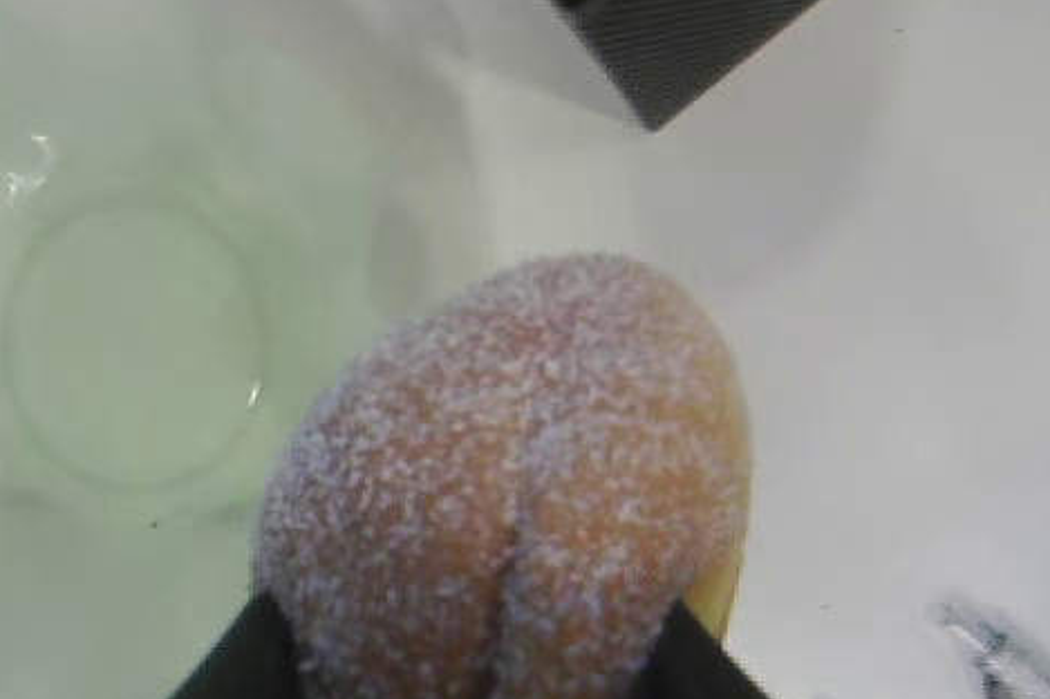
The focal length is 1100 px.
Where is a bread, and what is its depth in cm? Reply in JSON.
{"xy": [495, 507], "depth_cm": 9.9}
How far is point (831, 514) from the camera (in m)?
0.28
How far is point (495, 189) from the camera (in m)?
0.31
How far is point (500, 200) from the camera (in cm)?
30.8
